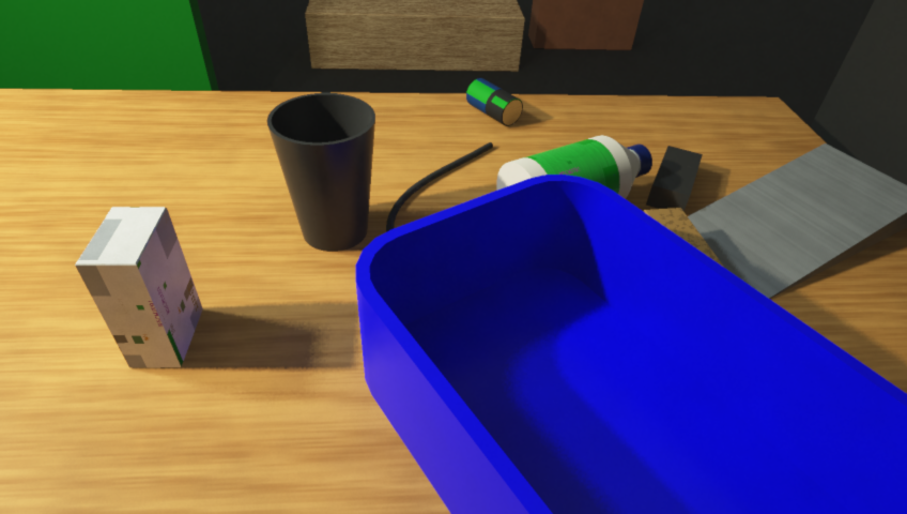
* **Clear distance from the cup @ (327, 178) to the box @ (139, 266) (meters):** 0.09 m
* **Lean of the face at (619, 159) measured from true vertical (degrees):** 54 degrees
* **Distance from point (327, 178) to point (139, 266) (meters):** 0.14 m
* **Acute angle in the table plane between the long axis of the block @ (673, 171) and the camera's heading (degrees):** 24 degrees
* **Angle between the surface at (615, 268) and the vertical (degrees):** 0 degrees
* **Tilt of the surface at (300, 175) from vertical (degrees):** 7 degrees
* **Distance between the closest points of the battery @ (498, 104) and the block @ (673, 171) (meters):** 0.16 m
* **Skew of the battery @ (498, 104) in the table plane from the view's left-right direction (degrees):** 51 degrees
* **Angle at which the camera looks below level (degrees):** 42 degrees
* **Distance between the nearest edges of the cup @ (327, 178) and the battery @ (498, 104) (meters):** 0.21 m
